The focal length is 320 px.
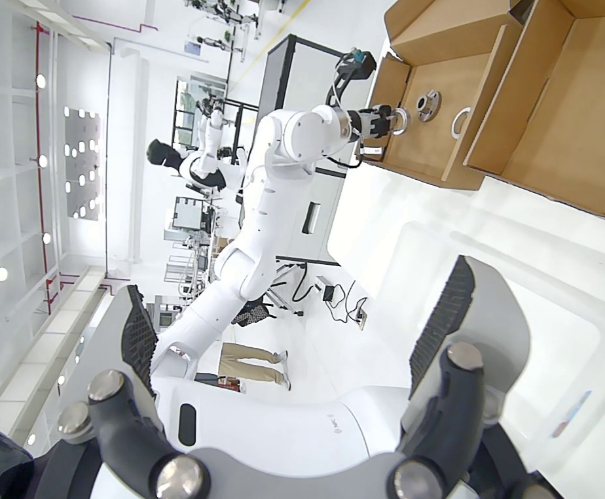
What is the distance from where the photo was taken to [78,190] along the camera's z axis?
17.390 ft

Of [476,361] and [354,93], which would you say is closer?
[476,361]

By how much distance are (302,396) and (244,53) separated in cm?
492.7

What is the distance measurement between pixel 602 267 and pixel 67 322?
6424 millimetres

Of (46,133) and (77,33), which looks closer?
(77,33)

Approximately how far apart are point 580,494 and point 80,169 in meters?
6.54

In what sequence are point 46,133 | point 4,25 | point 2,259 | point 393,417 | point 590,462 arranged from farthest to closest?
point 46,133
point 2,259
point 4,25
point 393,417
point 590,462

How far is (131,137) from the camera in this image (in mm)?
5221

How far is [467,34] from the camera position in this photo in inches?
18.96

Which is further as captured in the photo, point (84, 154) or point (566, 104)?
point (84, 154)

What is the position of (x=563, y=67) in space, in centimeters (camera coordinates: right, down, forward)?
(32.1, -22.7, 37.6)

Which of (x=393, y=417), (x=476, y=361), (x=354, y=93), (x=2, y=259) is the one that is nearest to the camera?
(x=476, y=361)

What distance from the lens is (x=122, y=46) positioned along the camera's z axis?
4.85 metres

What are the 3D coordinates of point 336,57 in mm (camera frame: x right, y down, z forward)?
(98, -605, 1014)

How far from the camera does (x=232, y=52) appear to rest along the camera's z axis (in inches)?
192.19

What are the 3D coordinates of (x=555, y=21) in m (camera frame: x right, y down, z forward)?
(0.302, -0.276, 0.363)

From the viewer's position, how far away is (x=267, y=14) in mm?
4513

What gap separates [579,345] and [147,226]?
6.06 metres

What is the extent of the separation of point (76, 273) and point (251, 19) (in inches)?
202.57

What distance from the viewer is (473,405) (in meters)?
0.06

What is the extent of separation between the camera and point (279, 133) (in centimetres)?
50.1

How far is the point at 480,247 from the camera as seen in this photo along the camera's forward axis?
461 mm

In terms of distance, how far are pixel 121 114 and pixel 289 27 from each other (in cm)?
297.3
